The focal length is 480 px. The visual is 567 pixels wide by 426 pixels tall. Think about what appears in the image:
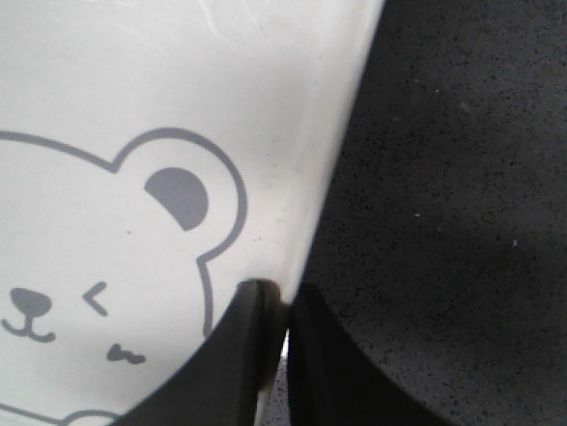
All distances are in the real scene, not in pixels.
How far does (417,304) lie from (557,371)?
2.92 inches

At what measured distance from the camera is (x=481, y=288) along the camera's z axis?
252 mm

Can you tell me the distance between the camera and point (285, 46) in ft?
0.346

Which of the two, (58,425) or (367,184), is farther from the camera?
(367,184)

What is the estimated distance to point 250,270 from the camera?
11.6 centimetres

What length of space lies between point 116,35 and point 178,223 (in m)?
0.045

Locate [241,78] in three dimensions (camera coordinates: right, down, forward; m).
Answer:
(-0.009, -0.030, 0.104)

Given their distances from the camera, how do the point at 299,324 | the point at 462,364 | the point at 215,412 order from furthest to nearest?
the point at 462,364, the point at 299,324, the point at 215,412

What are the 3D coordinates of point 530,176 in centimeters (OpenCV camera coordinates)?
(13.0, -2.0, 25.5)

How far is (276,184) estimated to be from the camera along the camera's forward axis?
110 mm

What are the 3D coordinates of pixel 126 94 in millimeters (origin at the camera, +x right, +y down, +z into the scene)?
(-36, -27, 108)

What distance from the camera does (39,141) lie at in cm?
11.3

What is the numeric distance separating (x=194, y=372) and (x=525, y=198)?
0.229m

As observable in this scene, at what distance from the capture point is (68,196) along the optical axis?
116 millimetres

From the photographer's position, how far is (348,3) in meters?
0.111

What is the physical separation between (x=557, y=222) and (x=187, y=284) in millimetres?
213

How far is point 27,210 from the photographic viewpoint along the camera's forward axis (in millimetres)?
118

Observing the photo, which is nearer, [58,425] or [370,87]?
[58,425]

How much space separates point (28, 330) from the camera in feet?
0.419

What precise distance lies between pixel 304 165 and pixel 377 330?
0.552 ft

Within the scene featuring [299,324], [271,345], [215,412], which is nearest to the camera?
[215,412]

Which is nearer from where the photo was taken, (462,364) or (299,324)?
(299,324)

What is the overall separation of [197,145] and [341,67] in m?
0.039
